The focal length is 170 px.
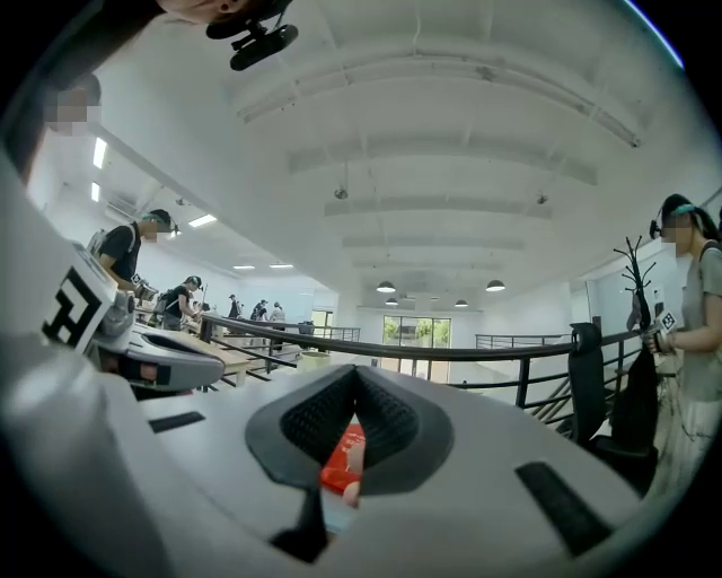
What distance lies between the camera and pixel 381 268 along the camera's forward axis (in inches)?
229.55

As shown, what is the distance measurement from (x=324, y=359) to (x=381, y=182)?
3.080m

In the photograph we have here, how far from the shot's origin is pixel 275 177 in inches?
90.37

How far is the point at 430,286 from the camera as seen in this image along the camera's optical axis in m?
6.175

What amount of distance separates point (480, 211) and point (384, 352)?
11.761ft

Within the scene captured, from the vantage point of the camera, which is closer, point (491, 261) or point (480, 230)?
point (480, 230)

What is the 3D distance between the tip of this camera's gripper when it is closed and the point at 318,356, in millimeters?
868

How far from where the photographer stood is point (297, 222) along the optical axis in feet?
10.023

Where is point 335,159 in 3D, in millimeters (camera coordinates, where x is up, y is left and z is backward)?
(2014, 367, -2394)

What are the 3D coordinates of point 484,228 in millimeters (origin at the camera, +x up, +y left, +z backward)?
(1331, -3073, -3461)

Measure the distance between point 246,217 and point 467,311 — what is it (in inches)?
287.78

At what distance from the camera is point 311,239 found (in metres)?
3.607

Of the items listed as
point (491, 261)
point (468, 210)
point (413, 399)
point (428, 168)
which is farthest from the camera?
point (491, 261)

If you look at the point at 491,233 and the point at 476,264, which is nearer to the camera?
the point at 491,233

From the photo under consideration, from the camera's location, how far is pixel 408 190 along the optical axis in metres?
2.955

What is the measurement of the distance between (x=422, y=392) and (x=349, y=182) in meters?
3.417

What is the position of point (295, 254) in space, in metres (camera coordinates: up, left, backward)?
(0.559, 1.228, -3.158)

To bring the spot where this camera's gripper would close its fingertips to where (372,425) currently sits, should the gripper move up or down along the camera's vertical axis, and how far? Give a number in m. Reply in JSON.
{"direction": "down", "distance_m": 0.032}

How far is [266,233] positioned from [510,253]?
6.027 metres

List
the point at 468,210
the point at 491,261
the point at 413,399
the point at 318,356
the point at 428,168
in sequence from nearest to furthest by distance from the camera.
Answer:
the point at 413,399 → the point at 318,356 → the point at 428,168 → the point at 468,210 → the point at 491,261

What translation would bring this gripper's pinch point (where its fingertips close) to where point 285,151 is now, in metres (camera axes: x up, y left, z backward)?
(2.175, 1.157, -2.102)

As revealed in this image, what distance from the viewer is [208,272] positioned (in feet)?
15.157

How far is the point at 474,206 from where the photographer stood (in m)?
2.904

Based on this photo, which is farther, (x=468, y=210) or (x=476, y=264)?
(x=476, y=264)

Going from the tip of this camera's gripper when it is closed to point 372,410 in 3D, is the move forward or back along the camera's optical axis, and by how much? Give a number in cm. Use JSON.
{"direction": "back", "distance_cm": 2.1}

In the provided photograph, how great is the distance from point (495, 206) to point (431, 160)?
5.888 ft

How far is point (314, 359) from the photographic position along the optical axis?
818mm
